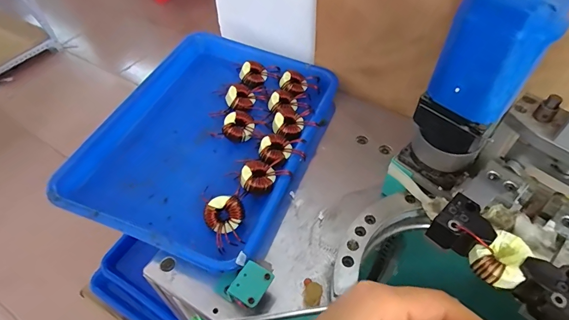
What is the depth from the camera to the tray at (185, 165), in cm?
47.3
